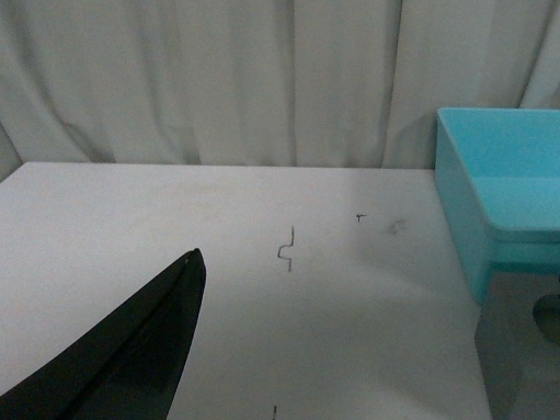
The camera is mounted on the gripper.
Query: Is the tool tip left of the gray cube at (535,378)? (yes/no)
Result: yes
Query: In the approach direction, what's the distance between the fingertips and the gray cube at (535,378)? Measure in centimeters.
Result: 9.4 cm
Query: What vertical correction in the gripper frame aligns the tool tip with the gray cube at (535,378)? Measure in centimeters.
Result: down: 19.0 cm
